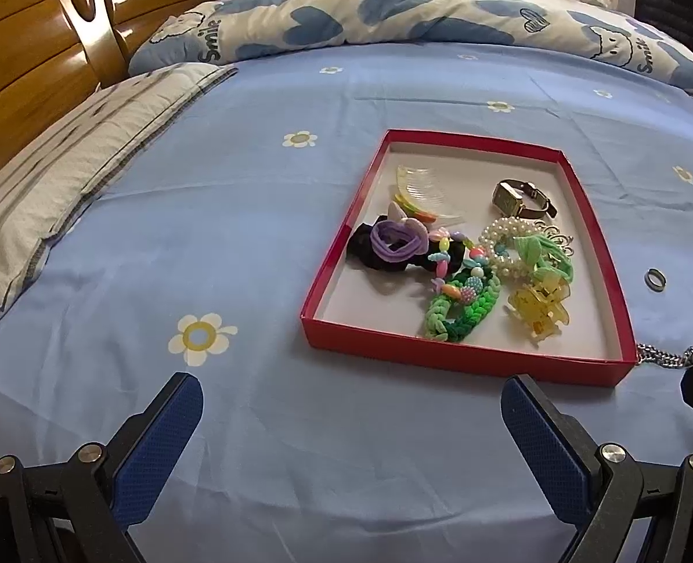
Can you tell how far pixel <482, 430> is from the camera? Use m. -> 0.175
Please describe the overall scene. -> The photo shows a bed with a blue floral sheet, a striped pillow on the left, and patterned bedding along the far side. A shallow box with a red rim rests on the bed and holds hair accessories, beaded items, and a wristwatch, while a ring and a metal chain lie outside it on the right. Two gripper fingers with blue pads appear in the foreground.
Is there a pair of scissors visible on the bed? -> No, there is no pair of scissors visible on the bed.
Report the depth value at pixel <467, 533>. Use m. -> 0.136
please estimate depth for pixel <348, 382>
Use m. -> 0.205
For this photo, is pixel <634, 311> or the light blue flowered bedsheet seen at <253, 219> closer to the camera? -> pixel <634, 311>
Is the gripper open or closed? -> The gripper is open.
